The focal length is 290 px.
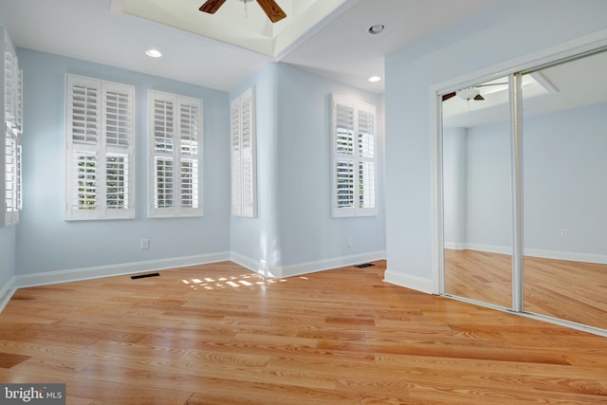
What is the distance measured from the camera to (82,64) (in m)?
3.61

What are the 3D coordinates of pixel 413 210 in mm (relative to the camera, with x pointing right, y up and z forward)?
(1191, -83, 3191)

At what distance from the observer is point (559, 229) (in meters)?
2.43

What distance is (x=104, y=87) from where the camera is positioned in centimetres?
372

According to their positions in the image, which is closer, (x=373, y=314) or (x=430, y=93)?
(x=373, y=314)

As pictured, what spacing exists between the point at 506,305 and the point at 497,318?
253mm

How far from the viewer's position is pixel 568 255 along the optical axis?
7.86ft

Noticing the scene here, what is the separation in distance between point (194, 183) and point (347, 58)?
275 centimetres

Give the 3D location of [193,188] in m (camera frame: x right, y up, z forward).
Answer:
(-1.66, 0.21, 4.40)

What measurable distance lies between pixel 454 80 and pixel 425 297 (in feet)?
6.97

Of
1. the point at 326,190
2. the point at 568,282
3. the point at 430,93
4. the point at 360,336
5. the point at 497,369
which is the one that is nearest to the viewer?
the point at 497,369

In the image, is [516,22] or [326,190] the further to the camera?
[326,190]

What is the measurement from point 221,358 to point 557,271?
2740mm

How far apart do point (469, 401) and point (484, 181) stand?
77.9 inches

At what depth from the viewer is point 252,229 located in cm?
415

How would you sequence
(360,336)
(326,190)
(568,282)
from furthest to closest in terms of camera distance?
(326,190) → (568,282) → (360,336)

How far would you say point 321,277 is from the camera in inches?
145

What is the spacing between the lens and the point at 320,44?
3.23m

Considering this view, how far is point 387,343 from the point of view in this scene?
1968mm

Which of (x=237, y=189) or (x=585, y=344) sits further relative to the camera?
(x=237, y=189)

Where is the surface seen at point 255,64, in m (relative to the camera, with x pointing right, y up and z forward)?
(-0.61, 1.77, 3.75)

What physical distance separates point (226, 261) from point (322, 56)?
10.6 ft

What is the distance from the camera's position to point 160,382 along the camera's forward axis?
1.55 metres
